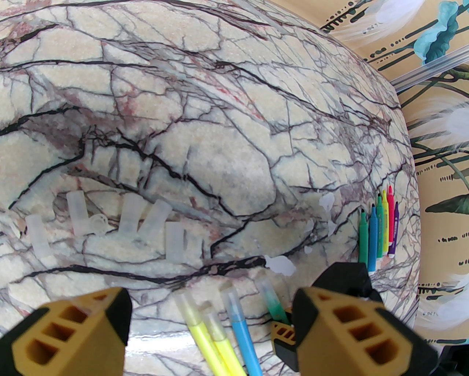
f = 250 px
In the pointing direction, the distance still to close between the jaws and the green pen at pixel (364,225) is 19 cm.
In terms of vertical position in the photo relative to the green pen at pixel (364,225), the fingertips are further down.
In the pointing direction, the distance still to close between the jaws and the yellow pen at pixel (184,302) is 7 cm.
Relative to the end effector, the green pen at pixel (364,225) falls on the right.
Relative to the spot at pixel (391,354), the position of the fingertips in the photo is higher.
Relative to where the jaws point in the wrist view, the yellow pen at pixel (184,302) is 10 cm down.
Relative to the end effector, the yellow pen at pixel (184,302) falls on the left.
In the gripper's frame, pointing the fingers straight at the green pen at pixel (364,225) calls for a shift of 25 cm right and 13 cm down.
